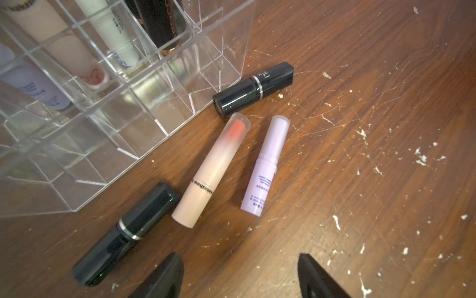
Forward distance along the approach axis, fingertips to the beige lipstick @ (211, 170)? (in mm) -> 50 millimetres
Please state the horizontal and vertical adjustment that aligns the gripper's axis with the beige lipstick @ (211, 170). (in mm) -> 21 millimetres left / 24 millimetres up
